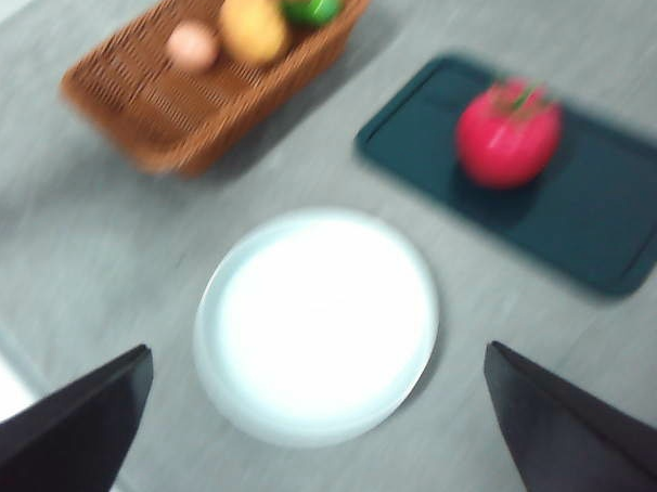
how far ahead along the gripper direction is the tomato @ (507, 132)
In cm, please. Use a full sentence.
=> For the fingertips to be even with the tomato @ (507, 132), the arm must advance 27.2 cm.
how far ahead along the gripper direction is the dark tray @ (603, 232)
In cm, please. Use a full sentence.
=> For the fingertips to be even with the dark tray @ (603, 232), the arm must advance 26.0 cm.
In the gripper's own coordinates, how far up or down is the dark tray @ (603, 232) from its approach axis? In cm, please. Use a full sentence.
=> In the gripper frame, the vertical correction needed to align with the dark tray @ (603, 232) is 6.2 cm down.
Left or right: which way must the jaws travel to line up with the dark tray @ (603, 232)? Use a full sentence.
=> Relative to the end effector, the dark tray @ (603, 232) falls on the right.
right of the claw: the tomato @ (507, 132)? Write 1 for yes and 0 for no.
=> 1
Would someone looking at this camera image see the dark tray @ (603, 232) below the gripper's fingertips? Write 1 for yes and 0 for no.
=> 0.
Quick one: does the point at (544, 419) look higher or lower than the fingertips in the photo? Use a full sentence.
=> In the photo, the point at (544, 419) appears lower than the fingertips.
